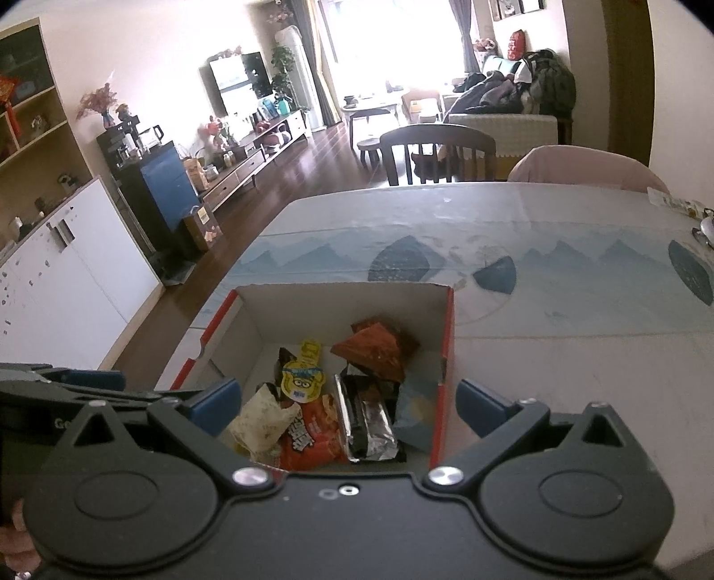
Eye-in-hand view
lens-to-brown-orange pack at (375, 348) distance - 32.2 cm
camera depth of the table at (557, 357) - 34.7 cm
the spot at pixel (207, 203) behind the red-sided cardboard box at (447, 338) (depth) - 211.5 cm
the orange-red pack at (312, 435)/the yellow cartoon pack at (303, 377) farther from lens - The yellow cartoon pack
the cream pack at (263, 422) depth value - 30.7 cm
camera-to-silver pack at (367, 417) distance - 29.1 cm
